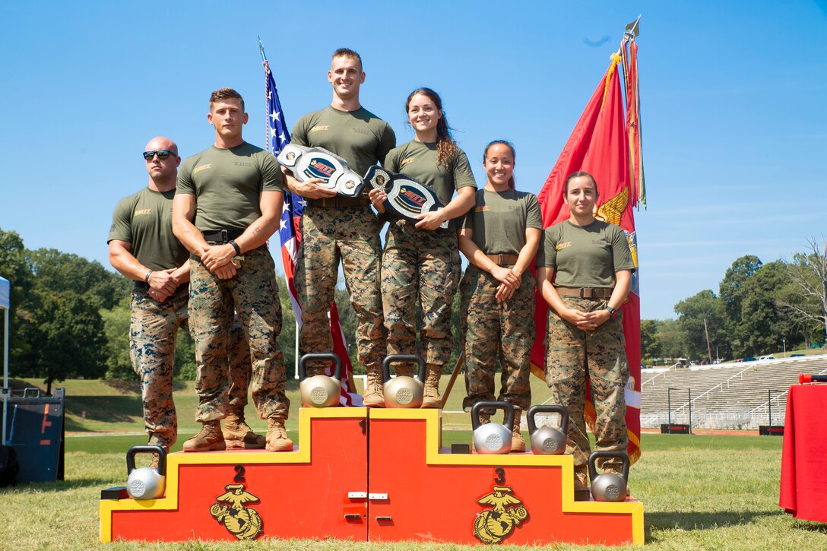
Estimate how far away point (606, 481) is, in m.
4.96
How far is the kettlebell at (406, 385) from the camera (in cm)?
500.4
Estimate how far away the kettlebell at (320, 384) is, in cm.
503.1
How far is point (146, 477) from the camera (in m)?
4.93
